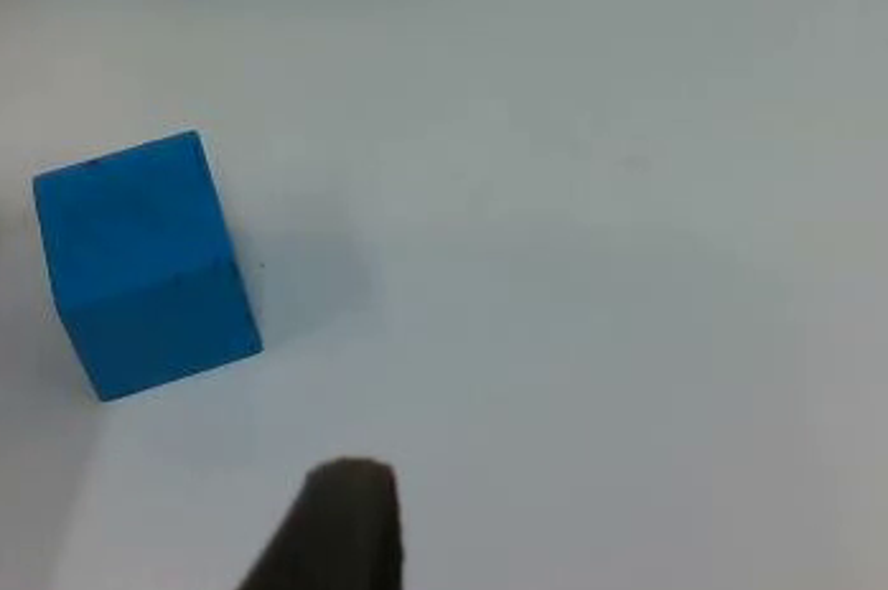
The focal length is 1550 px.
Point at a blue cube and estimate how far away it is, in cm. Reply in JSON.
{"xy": [143, 265], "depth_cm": 41.7}
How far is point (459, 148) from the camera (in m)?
0.496
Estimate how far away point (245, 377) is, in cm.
44.7
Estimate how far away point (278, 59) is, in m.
0.527
